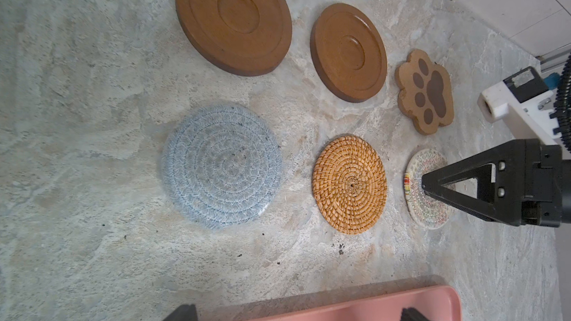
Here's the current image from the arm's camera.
Do you know how wide the grey-blue coaster at (221, 165) is? Answer: Close to 105 mm.
What's the camera's distance to the grey-blue coaster at (221, 165)? Answer: Maybe 209 mm.
